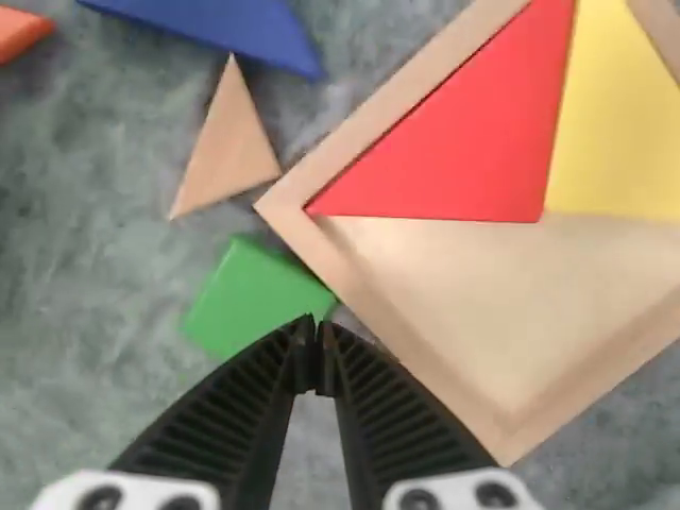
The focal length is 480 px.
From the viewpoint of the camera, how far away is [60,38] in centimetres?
13.1

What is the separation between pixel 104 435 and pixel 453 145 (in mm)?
144

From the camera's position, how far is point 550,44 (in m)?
0.131

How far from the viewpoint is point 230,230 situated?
14.5 cm

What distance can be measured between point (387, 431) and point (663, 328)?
4.47 inches

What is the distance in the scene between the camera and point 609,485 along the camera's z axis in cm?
17.5

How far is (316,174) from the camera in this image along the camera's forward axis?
0.443 feet

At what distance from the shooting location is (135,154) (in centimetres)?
13.9

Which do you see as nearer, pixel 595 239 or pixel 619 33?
pixel 619 33

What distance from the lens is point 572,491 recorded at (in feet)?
0.573

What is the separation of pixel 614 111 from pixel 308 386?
11.3 centimetres

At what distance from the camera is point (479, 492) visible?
0.074 m

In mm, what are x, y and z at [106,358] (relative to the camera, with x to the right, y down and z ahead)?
(-77, 33, 153)

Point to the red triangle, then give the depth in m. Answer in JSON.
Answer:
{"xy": [466, 138], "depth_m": 0.135}

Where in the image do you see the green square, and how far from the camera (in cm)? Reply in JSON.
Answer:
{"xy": [249, 303], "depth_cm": 14.1}

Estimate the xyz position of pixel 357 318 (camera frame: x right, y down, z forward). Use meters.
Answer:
(0.002, 0.020, 0.155)

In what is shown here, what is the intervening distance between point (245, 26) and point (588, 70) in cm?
9.3

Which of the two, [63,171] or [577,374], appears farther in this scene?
[577,374]
